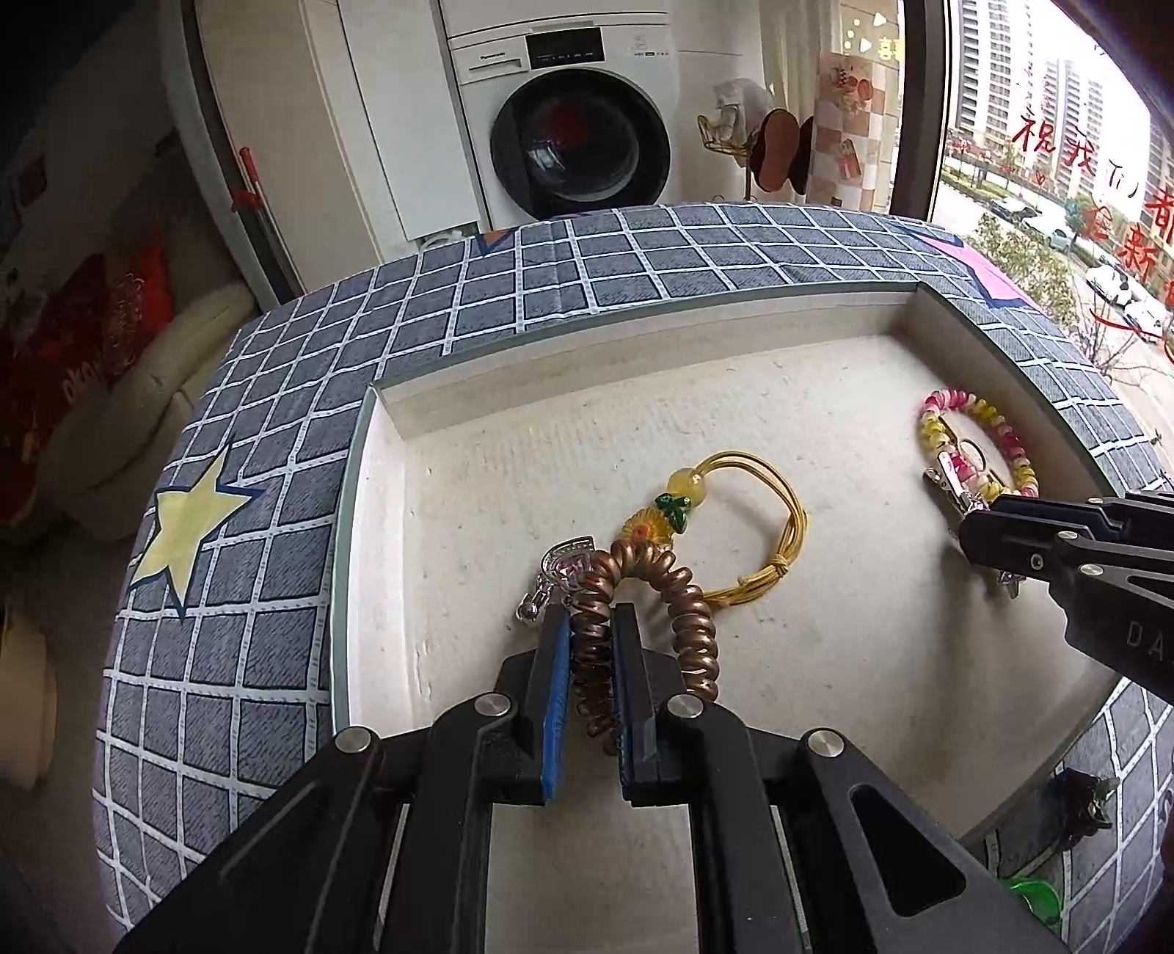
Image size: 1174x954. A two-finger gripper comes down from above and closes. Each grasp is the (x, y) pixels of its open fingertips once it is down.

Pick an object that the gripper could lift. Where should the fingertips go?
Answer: [[655, 459], [754, 649]]

